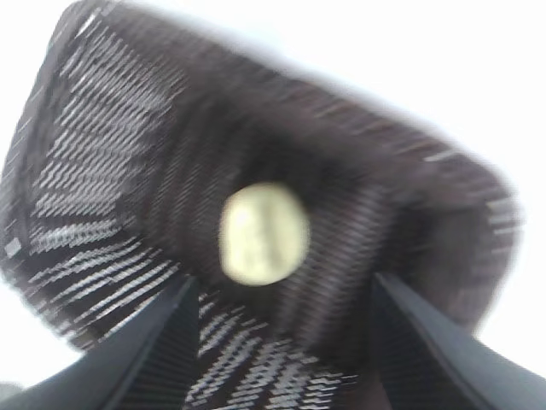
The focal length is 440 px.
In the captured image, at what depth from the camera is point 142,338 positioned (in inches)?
3.39

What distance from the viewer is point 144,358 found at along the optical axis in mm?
82

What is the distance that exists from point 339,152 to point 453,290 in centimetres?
10.6

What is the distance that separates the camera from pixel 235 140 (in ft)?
1.004

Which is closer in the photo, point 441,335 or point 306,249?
point 441,335

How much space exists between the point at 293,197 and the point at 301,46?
0.109 m

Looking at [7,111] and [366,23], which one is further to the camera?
[7,111]

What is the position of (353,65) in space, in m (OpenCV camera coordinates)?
(0.052, -0.088, 0.295)

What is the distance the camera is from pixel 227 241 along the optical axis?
0.303m

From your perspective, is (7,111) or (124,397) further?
(7,111)

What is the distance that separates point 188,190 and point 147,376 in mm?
240

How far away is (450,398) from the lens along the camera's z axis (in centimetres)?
7.3

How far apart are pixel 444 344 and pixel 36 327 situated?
0.358 m

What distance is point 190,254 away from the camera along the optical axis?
0.314 m

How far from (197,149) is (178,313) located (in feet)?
0.725

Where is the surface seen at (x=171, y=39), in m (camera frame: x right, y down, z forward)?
(-0.062, -0.092, 0.259)

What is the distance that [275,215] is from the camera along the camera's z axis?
0.292m

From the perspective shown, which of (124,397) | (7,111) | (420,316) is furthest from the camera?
(7,111)

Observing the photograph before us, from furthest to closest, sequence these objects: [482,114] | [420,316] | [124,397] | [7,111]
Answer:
[7,111]
[482,114]
[420,316]
[124,397]

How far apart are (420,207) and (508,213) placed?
0.047m

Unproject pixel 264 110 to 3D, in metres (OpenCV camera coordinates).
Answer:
(-0.008, -0.058, 0.298)

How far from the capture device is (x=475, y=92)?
0.867 ft

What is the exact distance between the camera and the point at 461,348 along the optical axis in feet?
0.265
